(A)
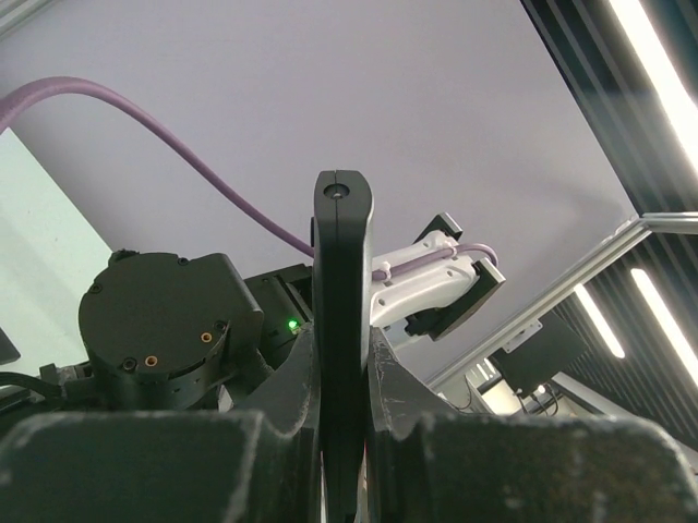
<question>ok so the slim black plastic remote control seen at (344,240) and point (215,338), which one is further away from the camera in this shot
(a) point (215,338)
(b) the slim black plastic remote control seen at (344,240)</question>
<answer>(a)</answer>
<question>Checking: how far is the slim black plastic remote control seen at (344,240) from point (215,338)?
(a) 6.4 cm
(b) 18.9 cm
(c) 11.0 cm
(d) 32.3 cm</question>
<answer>(c)</answer>
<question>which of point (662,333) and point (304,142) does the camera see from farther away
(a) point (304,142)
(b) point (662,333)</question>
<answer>(b)</answer>
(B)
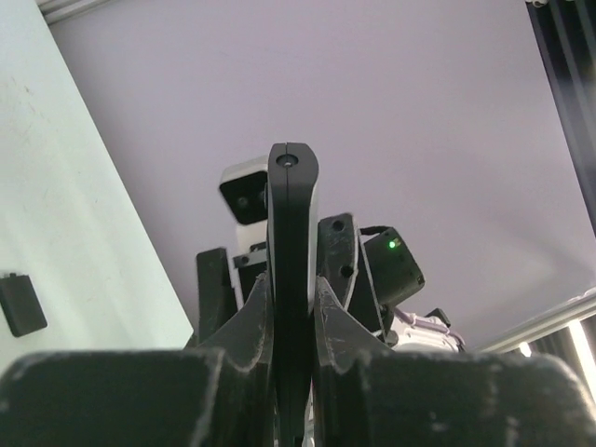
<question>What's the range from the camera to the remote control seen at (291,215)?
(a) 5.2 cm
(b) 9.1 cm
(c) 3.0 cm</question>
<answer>(b)</answer>
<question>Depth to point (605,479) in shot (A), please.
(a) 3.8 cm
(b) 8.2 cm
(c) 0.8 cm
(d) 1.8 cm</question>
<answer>(a)</answer>
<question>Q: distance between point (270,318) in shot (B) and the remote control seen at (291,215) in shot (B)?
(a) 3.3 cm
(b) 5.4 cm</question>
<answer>(a)</answer>
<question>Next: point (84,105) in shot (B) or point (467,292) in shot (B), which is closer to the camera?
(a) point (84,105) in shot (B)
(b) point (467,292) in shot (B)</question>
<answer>(a)</answer>
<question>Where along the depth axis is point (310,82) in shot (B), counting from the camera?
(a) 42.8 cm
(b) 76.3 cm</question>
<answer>(b)</answer>
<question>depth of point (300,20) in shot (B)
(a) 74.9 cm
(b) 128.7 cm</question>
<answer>(a)</answer>
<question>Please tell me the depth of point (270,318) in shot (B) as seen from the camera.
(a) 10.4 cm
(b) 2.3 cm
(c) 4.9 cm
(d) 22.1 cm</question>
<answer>(a)</answer>
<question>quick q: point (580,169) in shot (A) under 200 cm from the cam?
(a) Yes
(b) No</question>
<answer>(a)</answer>
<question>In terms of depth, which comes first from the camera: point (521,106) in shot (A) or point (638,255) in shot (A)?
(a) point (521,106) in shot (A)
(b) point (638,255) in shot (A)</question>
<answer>(a)</answer>
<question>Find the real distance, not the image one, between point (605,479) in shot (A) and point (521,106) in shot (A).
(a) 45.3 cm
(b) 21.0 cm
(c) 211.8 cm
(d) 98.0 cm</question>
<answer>(d)</answer>
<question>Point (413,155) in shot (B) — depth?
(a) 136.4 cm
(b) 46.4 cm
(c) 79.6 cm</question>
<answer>(c)</answer>
